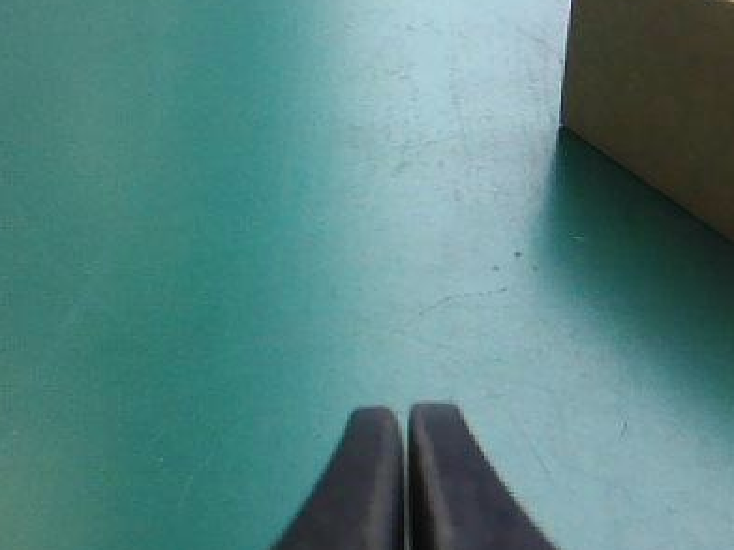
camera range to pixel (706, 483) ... 31.3 centimetres
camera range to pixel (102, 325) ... 36.6 centimetres
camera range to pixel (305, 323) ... 36.5 centimetres
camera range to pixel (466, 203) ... 42.0 centimetres
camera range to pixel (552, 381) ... 34.4 centimetres
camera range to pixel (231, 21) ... 54.2 centimetres
